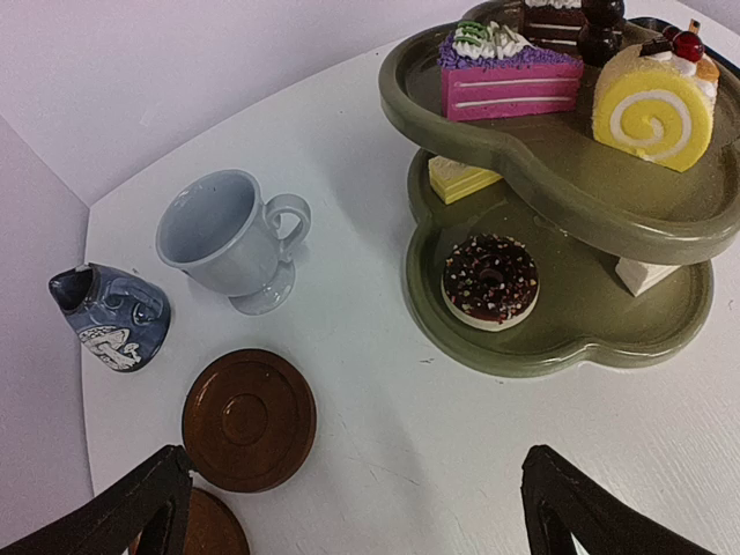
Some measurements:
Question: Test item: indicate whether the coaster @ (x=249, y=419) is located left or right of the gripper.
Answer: left

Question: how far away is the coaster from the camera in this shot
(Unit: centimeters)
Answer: 26.7

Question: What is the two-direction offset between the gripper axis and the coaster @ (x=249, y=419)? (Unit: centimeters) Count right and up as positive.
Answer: -8.0, -12.4

